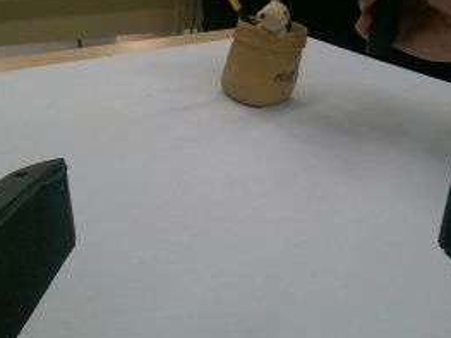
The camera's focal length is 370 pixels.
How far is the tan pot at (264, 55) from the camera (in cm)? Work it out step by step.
Physical size ≈ 7.2 cm
Opposite edges: (252, 105), (270, 34)
Size in pixels = √((270 - 252)² + (105 - 34)²) = 73 px
Depth = focal length · physical size / size in pixels = 370 · 7.2 / 73 = 36.5 cm
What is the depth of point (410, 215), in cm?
26.9
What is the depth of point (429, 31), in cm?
34.2
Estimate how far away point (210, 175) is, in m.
0.276
